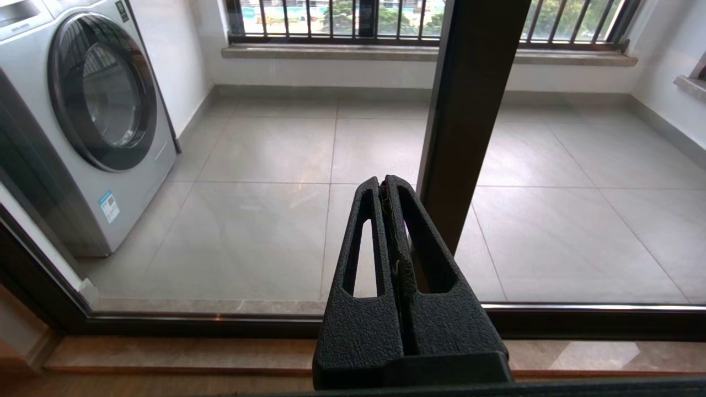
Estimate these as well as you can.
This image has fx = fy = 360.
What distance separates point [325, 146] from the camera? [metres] 1.806 metres
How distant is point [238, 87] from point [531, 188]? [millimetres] 1753 millimetres
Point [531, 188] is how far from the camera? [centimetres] 158.5 centimetres
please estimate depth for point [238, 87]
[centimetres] 218.2 centimetres
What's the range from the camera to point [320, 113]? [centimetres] 204.2 centimetres
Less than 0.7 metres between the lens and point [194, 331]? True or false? false
